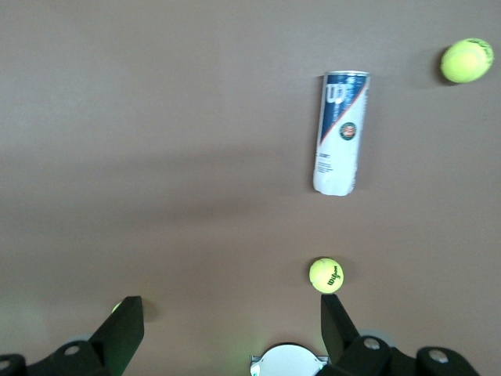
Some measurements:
The distance from the fingertips to the can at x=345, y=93 is 42 cm.
